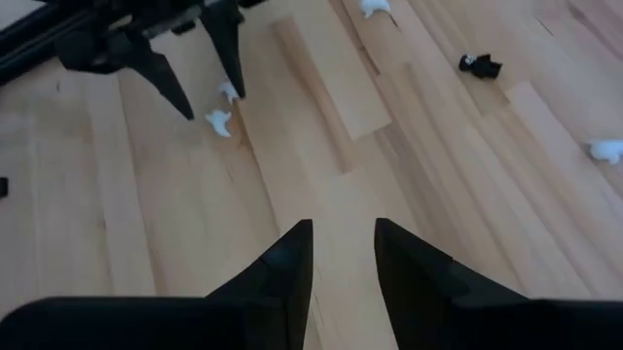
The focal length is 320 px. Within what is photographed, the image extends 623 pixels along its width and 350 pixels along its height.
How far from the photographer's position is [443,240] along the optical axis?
0.256m

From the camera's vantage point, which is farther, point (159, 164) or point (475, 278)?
point (159, 164)

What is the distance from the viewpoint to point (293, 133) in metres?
0.316

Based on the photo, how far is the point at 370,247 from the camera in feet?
0.880

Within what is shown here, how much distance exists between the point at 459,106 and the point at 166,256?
0.312 m

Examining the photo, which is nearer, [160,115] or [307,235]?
[307,235]

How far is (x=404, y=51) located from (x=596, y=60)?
6.25 inches

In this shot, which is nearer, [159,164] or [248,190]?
[248,190]

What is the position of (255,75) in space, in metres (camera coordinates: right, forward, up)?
(-0.064, 0.347, 0.110)

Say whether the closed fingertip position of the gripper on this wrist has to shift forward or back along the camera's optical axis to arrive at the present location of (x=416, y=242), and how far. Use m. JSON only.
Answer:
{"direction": "back", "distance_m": 0.025}

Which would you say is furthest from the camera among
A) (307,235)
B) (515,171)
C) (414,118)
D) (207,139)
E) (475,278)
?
(207,139)

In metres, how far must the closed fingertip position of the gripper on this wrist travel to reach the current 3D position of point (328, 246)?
0.173

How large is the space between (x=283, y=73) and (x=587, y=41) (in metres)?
0.277

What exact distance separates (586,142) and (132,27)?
385 mm

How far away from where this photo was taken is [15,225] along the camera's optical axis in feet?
1.217

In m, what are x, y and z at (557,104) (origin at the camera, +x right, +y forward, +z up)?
(0.205, 0.264, 0.060)

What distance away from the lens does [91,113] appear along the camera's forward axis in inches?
15.41

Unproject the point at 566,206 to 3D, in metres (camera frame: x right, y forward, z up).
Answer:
(0.195, 0.242, -0.024)

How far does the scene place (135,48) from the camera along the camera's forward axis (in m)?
0.269

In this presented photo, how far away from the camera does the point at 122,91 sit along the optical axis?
1.277ft

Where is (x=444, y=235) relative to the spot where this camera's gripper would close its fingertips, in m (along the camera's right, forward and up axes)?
(0.096, 0.148, -0.030)

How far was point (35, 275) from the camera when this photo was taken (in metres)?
0.343

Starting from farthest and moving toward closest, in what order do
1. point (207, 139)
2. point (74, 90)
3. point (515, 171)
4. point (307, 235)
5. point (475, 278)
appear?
1. point (74, 90)
2. point (207, 139)
3. point (515, 171)
4. point (307, 235)
5. point (475, 278)

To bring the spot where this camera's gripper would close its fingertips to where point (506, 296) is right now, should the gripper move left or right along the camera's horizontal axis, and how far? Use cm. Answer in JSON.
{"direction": "right", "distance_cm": 2.5}

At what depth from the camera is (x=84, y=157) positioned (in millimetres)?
374

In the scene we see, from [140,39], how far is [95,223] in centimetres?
20.4

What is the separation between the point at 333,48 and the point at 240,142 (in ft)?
0.454
